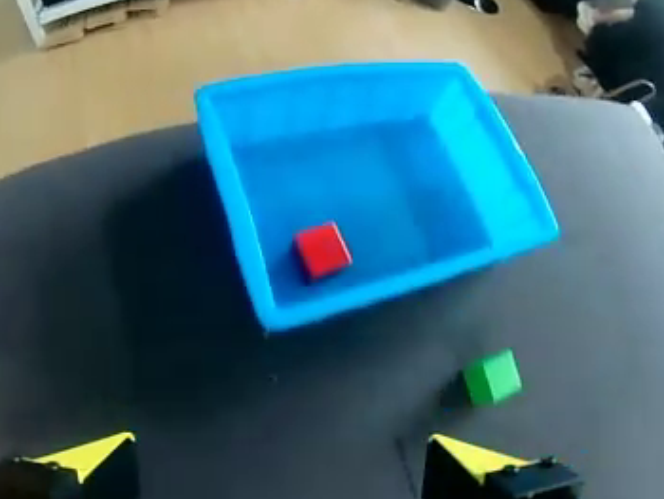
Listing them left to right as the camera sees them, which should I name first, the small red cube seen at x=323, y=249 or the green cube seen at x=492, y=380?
The small red cube
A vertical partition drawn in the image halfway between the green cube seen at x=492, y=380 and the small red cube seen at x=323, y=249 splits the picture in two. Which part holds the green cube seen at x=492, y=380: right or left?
Right
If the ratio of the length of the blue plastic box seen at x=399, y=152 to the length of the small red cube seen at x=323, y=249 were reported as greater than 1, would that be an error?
No
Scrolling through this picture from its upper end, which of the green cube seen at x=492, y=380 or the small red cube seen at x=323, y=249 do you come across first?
The small red cube
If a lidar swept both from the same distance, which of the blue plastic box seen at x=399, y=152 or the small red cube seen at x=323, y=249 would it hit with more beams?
The blue plastic box
